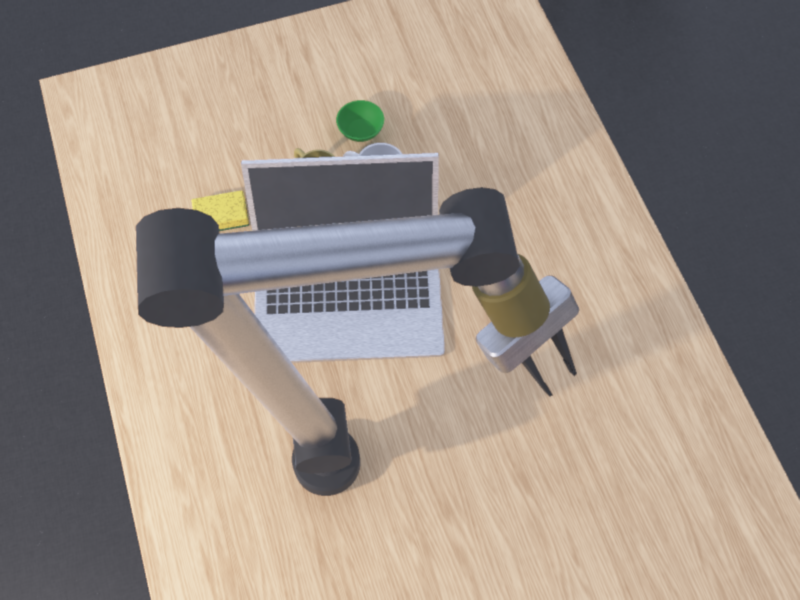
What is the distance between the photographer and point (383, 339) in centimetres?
156.1

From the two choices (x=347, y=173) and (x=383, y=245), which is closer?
(x=383, y=245)

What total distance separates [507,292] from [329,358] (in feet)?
1.612

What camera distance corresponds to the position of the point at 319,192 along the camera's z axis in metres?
1.547

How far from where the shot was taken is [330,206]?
5.146 ft

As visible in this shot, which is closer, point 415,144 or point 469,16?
point 415,144

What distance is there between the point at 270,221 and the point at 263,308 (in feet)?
0.462

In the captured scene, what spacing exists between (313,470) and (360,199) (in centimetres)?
44.6

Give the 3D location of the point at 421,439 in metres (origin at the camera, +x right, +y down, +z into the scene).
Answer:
(0.033, 0.213, 1.499)

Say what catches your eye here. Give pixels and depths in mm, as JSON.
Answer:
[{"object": "laptop", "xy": [356, 305], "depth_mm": 1587}]

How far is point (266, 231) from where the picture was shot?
3.079ft

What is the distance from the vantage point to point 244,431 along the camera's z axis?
4.942 feet

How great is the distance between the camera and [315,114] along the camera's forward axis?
1772 mm

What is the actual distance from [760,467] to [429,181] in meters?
0.663

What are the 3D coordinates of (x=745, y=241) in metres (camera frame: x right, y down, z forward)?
(0.864, -0.146, 2.460)

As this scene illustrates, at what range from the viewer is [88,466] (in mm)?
2208

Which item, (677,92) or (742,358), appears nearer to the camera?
(742,358)

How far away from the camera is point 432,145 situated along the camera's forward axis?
5.713 ft
